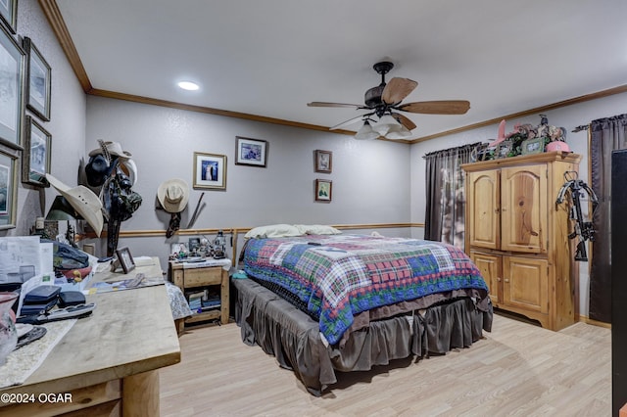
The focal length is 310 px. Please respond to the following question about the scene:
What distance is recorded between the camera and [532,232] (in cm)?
335

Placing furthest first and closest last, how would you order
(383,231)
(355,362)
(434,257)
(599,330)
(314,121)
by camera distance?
(383,231) > (314,121) > (599,330) > (434,257) > (355,362)

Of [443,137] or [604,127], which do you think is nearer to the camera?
[604,127]

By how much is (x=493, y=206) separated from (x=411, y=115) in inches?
60.0

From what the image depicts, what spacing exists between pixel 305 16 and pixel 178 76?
154 cm

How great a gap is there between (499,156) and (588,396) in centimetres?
258

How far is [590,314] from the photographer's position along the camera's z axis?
11.0 feet

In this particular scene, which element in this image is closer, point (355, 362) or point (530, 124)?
point (355, 362)

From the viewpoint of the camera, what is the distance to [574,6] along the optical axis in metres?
1.88

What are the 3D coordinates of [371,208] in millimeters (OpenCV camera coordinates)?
(980, -8, 5164)

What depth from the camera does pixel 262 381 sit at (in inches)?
89.0

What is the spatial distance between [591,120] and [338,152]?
3.02 meters

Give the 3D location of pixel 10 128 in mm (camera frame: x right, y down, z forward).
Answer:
(-1361, -358, 1379)

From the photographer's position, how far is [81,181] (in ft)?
9.93

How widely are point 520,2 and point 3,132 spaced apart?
2.79 metres

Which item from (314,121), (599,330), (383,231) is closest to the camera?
(599,330)

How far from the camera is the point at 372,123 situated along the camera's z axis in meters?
4.21

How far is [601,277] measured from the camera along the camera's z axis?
10.7 feet

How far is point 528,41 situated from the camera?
2.27 meters

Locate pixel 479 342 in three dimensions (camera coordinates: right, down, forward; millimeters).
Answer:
(1575, 1268, 2914)

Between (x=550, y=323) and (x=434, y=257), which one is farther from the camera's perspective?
(x=550, y=323)

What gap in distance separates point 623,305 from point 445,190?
4.21 meters

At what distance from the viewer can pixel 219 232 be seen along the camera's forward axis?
12.5 ft
